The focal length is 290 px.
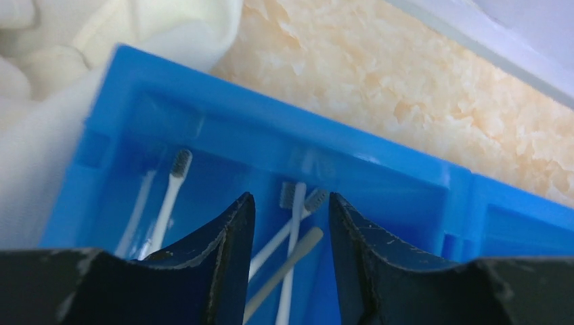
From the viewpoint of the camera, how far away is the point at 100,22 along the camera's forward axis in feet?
0.635

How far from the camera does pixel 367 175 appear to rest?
0.470 ft

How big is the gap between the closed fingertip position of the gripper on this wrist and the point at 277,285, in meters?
0.094

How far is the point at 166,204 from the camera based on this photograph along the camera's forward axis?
0.634ft

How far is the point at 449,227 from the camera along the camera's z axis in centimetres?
12.5

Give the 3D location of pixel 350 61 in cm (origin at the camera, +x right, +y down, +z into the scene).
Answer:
(5.0, -8.6, 24.7)

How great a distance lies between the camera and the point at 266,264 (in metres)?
0.210

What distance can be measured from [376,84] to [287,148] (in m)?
0.149

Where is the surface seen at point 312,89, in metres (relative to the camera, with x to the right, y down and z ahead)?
(0.016, -0.059, 0.235)

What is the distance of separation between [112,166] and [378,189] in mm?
126

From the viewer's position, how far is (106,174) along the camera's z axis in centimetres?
9.9

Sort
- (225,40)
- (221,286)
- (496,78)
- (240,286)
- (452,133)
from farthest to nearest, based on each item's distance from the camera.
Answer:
(496,78), (452,133), (225,40), (240,286), (221,286)

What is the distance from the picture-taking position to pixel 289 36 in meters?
0.234

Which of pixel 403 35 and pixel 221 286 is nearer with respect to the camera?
pixel 221 286

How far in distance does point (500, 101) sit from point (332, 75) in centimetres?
18.3

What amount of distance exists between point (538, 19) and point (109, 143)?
0.370 metres

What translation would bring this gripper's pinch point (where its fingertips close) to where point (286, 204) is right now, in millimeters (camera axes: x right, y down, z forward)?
(-4, 11, 64)

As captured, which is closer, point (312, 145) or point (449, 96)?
point (312, 145)

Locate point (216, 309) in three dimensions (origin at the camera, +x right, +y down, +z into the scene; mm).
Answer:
(-19, 37, 73)

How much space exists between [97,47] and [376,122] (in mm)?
213

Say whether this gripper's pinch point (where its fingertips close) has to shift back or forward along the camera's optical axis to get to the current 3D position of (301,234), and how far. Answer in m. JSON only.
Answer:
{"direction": "forward", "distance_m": 0.067}

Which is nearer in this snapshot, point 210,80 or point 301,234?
point 210,80

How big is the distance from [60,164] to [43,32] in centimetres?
12.0

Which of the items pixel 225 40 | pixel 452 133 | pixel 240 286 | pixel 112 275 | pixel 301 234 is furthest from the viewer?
pixel 452 133

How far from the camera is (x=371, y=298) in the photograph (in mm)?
67

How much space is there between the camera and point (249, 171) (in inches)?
8.27

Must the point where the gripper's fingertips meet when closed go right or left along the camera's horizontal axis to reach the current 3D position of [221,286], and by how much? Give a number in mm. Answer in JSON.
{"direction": "left", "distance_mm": 19}
